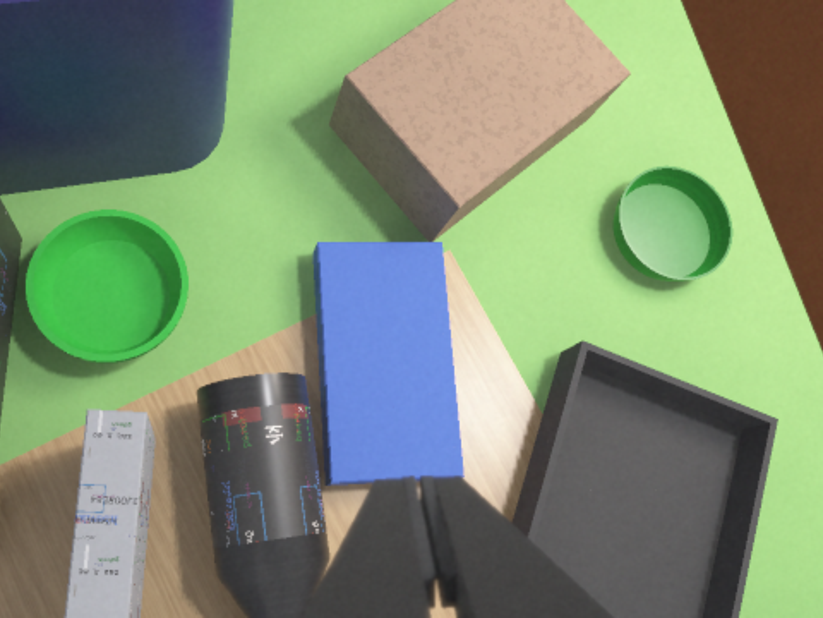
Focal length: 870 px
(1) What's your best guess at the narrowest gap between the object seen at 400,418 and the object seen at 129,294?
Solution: 6.8 cm
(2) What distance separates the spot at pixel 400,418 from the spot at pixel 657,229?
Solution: 20.3 cm
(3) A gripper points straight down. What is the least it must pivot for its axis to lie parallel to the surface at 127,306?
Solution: 90°
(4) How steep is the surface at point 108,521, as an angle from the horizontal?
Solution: 0°
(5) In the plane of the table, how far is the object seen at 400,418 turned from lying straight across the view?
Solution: 85°
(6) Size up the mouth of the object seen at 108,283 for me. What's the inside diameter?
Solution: 7.2 cm
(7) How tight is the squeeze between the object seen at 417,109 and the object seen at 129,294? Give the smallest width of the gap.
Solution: 11.9 cm
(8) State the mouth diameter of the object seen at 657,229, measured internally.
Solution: 6.7 cm
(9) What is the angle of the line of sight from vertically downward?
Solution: 21°
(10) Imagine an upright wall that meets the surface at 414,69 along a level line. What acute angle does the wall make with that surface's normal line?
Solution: 0°
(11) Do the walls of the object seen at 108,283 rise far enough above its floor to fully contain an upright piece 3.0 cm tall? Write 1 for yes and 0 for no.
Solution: 0
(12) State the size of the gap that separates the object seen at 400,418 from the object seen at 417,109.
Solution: 0.5 cm
